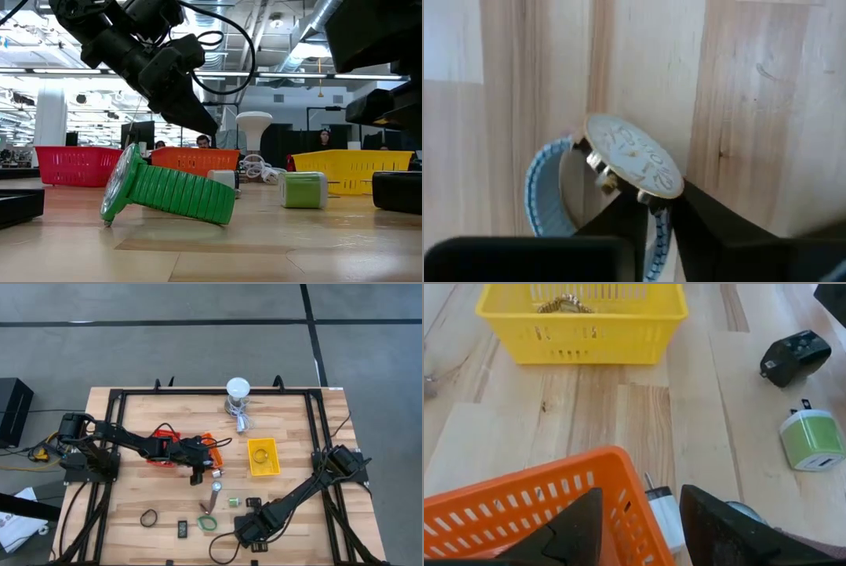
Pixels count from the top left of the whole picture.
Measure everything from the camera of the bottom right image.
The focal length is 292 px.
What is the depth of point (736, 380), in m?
0.258
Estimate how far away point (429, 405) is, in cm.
23.3
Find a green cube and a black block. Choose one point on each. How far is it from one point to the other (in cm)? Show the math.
Green cube: pixel (815, 439), depth ≈ 19.4 cm
Black block: pixel (794, 353), depth ≈ 23.2 cm
Offset across the image ≈ 7.0 cm
Depth offset = 23.2 − 19.4 = 3.8 cm
Total distance = √(offset across the image² + depth offset²) = √(7.0² + 3.8²) = 8.0 cm
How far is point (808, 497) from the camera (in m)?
0.203
